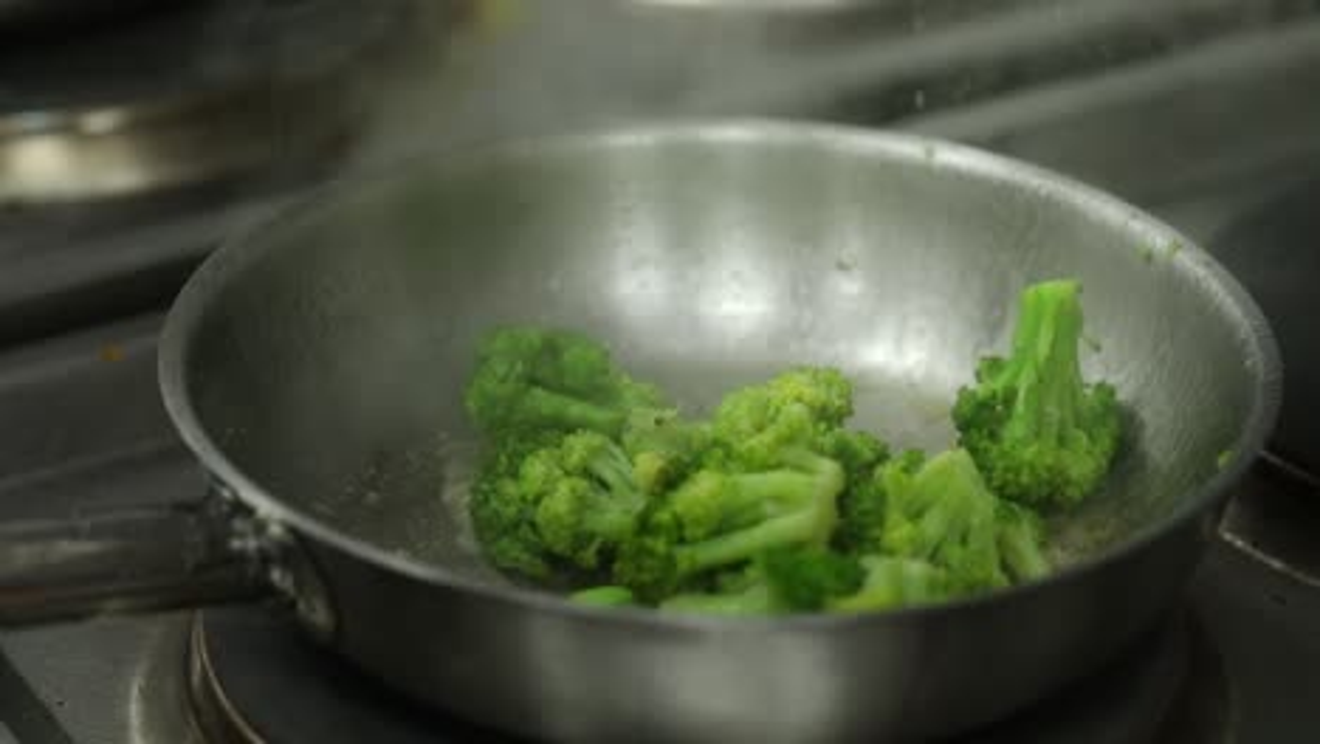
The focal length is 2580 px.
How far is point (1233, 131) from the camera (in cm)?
83.1
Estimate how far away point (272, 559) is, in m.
0.525
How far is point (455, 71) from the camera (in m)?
0.861
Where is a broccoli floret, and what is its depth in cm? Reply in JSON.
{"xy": [1042, 407], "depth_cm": 60.9}
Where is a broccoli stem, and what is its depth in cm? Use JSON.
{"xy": [777, 528], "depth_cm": 55.0}
